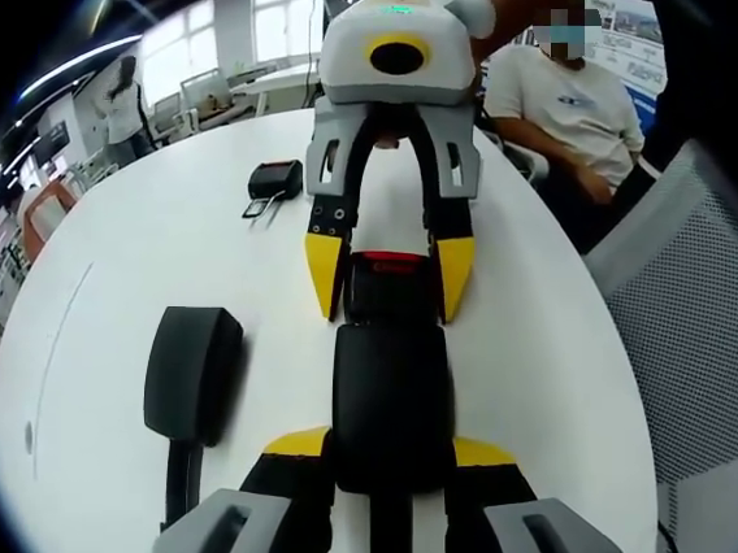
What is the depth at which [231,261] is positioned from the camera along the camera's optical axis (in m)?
0.20

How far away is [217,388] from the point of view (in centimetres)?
11.7

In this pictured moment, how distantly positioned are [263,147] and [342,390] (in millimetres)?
390

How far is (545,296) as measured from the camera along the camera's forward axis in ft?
0.56

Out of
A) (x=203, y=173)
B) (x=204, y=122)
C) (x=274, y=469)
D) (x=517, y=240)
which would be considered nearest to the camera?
(x=274, y=469)

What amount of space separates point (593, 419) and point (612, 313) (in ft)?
0.39

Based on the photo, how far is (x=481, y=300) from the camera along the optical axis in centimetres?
16.7

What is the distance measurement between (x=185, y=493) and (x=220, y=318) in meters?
0.10

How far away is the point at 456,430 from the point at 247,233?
0.695 ft

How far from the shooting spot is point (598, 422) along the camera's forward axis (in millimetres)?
104

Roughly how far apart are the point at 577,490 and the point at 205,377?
0.20 meters

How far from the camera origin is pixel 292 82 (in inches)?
59.77

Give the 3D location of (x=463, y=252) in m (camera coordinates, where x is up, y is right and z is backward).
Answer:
(0.014, 0.052, -0.147)

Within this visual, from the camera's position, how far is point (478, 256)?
0.641 ft

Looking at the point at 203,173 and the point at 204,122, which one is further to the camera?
the point at 204,122

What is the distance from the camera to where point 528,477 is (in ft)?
0.30

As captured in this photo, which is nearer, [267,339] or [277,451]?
[277,451]

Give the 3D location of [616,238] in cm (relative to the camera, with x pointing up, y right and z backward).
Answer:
(4.2, 21.4, -16.8)

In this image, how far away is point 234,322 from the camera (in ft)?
0.46

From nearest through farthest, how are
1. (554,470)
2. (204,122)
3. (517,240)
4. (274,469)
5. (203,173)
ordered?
(274,469), (554,470), (517,240), (203,173), (204,122)

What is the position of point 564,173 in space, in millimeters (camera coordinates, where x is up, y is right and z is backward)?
(318, 551, -612)

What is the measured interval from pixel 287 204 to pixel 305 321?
13.4 cm

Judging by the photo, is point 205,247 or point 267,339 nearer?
point 267,339
